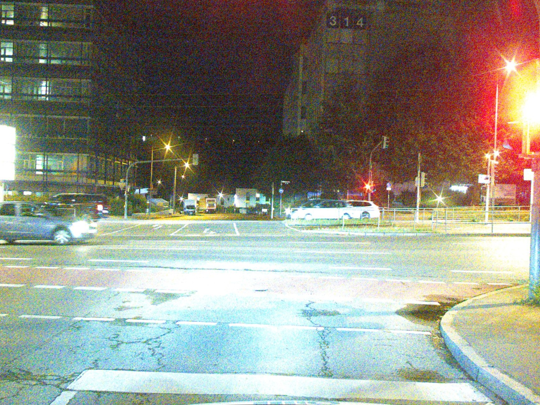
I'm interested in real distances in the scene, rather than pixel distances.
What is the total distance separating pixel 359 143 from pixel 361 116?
3099mm

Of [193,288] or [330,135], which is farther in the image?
[330,135]

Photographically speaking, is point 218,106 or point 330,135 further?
point 330,135

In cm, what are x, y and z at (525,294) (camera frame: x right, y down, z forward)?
(431, 148, 923)

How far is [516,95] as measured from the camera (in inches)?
1970

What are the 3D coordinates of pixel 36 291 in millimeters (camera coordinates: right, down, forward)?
(-3829, 1393, 8955)

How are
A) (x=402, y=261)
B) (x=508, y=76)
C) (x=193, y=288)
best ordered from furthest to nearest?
(x=508, y=76) → (x=402, y=261) → (x=193, y=288)

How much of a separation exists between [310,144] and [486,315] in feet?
174

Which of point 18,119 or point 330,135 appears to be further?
point 18,119

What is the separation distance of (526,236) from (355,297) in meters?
15.9

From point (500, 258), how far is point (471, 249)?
6.72 ft

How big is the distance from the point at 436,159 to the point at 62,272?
187ft

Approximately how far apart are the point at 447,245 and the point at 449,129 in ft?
117

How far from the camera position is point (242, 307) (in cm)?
806

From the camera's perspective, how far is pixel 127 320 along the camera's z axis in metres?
6.97

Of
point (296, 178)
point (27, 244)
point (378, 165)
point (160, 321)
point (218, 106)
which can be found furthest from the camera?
point (378, 165)

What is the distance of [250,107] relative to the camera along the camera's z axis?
102 ft

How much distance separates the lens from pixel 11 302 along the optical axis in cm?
796

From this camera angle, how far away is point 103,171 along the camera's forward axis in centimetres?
6455

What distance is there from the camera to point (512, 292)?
986 cm

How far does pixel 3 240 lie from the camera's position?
18198 mm

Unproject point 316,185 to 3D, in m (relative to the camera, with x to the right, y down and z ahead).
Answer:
(5.10, -1.75, 59.40)

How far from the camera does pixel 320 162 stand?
5952 centimetres
